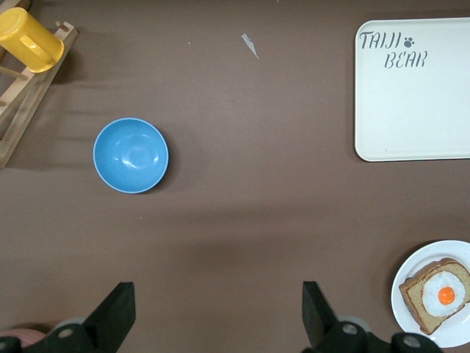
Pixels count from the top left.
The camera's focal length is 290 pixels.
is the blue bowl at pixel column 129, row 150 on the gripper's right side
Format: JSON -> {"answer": false}
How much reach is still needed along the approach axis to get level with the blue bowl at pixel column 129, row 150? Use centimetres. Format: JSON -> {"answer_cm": 38.5}
